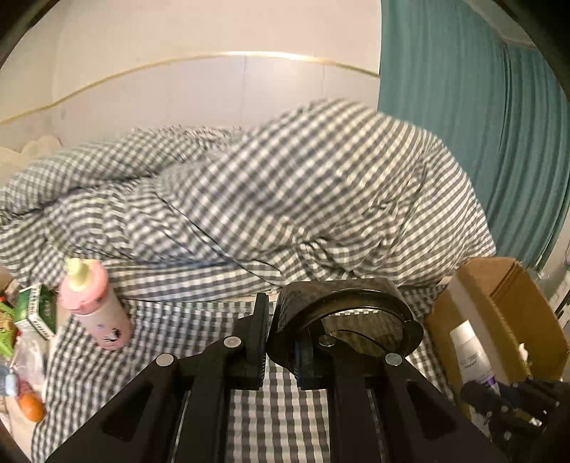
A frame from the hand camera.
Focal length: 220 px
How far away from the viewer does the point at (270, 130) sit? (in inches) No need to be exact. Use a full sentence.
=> Measured from the camera, the point at (270, 130) is 10 inches away.
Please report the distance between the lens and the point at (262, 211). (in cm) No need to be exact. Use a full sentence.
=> From the lens, the point at (262, 211) is about 30 centimetres away.
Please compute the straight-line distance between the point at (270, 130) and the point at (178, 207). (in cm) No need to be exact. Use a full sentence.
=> Measured in 3D, the distance from the point at (270, 130) to the point at (178, 207) is 17 centimetres.
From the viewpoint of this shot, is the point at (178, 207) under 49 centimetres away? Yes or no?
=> Yes
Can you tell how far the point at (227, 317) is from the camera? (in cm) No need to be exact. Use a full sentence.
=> The point at (227, 317) has a depth from the camera of 34 centimetres.
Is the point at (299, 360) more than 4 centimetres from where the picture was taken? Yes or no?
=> Yes
